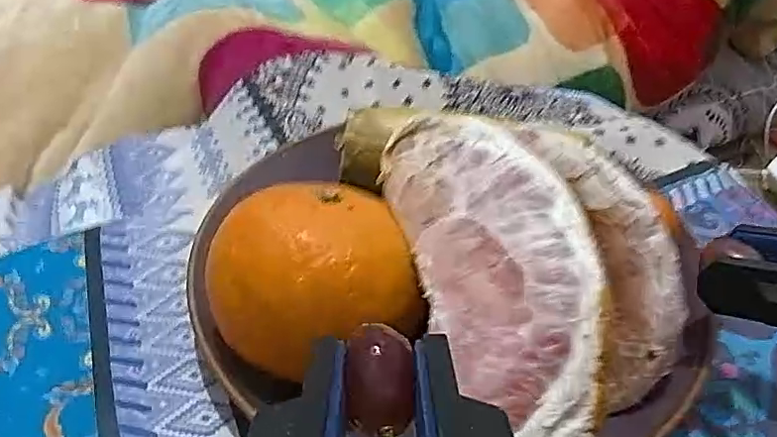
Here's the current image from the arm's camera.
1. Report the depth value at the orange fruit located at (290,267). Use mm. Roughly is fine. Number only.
159
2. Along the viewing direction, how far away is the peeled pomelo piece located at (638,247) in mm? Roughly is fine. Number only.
171
